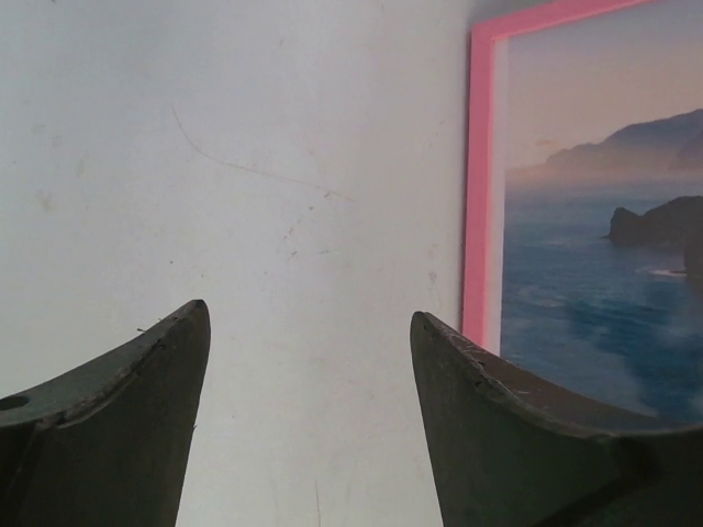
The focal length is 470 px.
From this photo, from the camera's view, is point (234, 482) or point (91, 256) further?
point (234, 482)

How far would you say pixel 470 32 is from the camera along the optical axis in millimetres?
498

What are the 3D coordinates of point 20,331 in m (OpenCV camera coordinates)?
(-0.204, 0.042, 0.272)

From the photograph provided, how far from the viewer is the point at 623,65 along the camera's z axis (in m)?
0.451

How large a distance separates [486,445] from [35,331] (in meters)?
0.291

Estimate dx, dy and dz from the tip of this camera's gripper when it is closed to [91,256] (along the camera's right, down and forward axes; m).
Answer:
(-0.156, -0.023, 0.146)

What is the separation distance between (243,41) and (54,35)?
0.131 meters

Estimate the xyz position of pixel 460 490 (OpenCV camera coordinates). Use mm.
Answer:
(23, 48, 102)

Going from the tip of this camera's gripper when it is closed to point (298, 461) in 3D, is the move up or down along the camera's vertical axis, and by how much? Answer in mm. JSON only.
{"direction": "down", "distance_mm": 143}

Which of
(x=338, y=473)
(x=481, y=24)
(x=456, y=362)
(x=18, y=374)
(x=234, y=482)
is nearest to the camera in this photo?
(x=456, y=362)

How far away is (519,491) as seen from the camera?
74 mm

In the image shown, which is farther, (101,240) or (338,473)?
(338,473)

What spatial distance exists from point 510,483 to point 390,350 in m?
0.360

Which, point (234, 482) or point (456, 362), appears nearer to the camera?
point (456, 362)

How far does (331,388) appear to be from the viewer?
1.306 feet

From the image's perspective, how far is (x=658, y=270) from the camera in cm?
42.8

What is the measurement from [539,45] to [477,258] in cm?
22.4

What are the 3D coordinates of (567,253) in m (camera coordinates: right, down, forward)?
(0.204, -0.010, 0.467)

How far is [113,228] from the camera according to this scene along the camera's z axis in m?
0.302

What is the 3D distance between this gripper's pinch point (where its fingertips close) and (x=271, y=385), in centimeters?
23.7

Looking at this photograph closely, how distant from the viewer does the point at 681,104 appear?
0.427m

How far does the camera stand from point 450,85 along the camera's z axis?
48.2 cm

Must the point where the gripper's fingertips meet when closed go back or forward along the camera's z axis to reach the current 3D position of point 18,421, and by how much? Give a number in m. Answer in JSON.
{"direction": "back", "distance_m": 0.087}

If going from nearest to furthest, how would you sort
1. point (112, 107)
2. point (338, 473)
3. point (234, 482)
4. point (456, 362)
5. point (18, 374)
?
point (456, 362) < point (18, 374) < point (112, 107) < point (234, 482) < point (338, 473)

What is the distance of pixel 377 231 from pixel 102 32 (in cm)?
25.9

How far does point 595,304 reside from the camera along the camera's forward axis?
0.452 meters

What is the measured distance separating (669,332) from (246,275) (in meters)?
0.359
